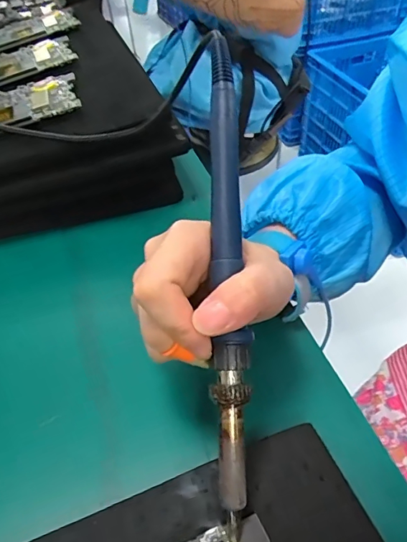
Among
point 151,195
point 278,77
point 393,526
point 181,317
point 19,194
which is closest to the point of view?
point 181,317

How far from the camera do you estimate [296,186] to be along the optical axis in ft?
0.995

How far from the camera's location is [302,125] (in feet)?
5.572

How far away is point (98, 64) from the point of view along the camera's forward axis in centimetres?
42.0

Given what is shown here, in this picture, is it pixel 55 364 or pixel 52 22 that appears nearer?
pixel 55 364

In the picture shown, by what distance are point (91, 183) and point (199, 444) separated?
0.944 feet

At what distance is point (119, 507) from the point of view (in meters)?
0.216

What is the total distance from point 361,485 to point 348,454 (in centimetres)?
1.8

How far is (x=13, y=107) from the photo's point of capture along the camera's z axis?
1.197ft

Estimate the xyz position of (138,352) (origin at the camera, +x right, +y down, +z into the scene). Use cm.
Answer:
(-6.7, 8.4, 45.5)

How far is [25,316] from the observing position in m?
0.405

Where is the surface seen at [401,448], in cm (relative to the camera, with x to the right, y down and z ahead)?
(15.3, 13.7, 34.5)

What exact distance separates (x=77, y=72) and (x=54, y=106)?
71mm

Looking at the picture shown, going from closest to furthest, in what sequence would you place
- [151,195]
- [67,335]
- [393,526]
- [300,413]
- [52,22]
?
1. [393,526]
2. [300,413]
3. [151,195]
4. [67,335]
5. [52,22]

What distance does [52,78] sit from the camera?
393mm

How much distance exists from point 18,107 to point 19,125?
0.028 metres

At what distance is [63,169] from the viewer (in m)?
0.345

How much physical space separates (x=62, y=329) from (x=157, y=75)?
646 millimetres

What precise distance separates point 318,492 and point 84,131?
0.284 metres

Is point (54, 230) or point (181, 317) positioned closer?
point (181, 317)

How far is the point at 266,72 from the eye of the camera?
84.9cm

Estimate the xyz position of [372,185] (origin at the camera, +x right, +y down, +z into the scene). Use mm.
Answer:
(126, -64, 335)
